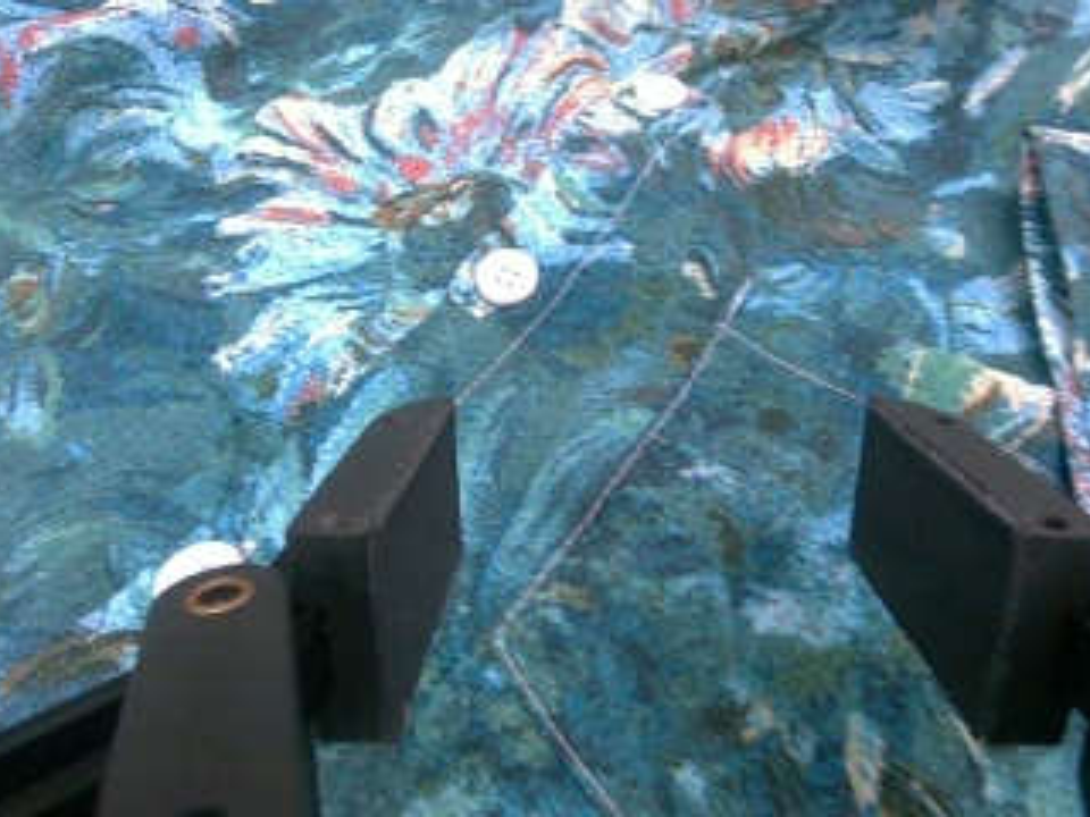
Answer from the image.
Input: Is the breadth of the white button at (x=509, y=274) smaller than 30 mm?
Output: Yes.
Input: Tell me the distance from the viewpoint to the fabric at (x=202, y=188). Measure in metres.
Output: Depth: 0.177 m.
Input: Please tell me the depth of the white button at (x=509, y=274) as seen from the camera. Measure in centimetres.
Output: 15.7 cm or so.
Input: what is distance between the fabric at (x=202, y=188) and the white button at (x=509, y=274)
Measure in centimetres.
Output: They're about 8.2 cm apart.
